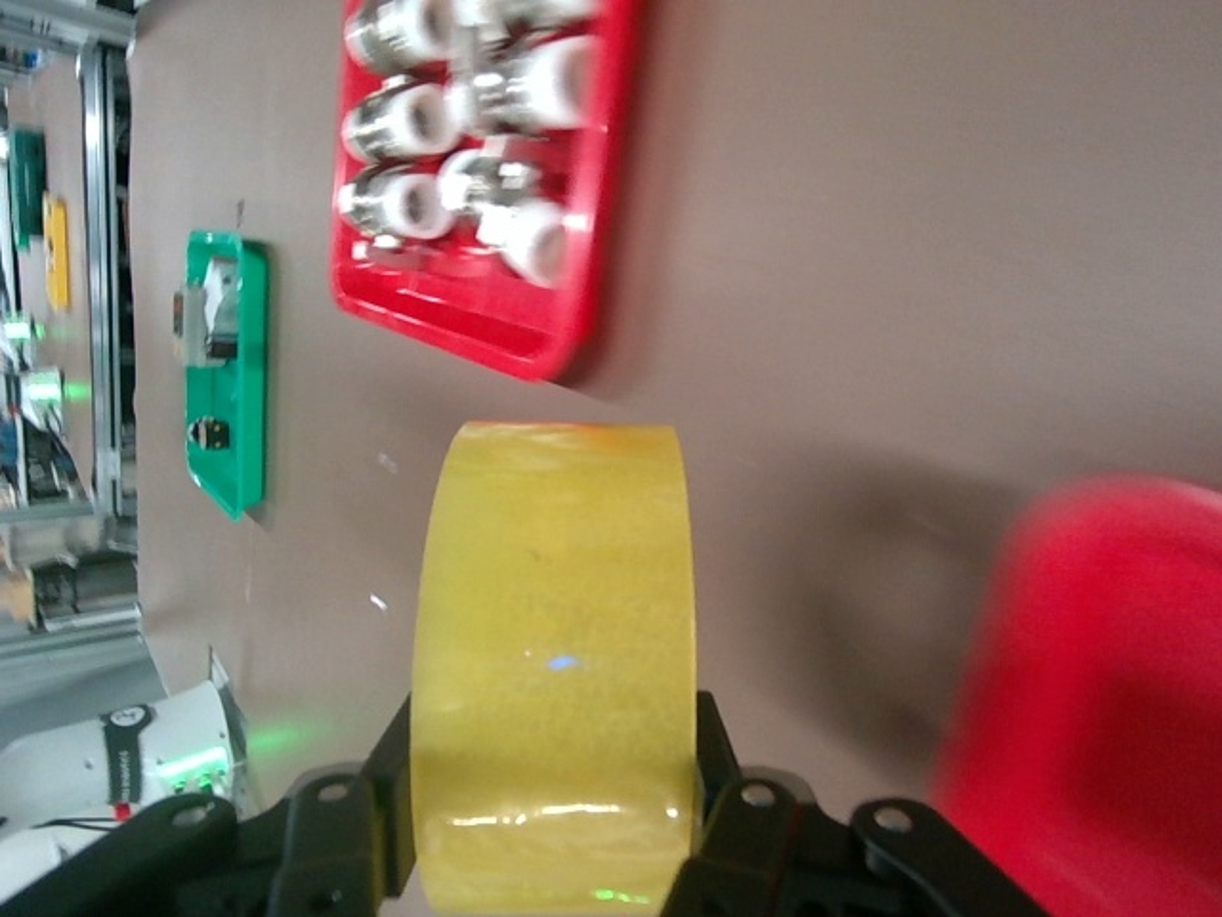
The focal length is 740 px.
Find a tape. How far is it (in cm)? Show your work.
Pixel: (554, 673)
Edges: (415, 668), (694, 668)
Apparent size = 694 − 415 = 279 px
True size ≈ 4.8 cm
Depth = focal length × true size / apparent size = 740 × 4.8 / 279 = 12.7 cm
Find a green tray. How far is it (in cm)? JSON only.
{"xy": [243, 469], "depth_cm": 85.5}
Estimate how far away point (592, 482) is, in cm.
14.1
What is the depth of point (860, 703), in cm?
29.8
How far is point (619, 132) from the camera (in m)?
0.371
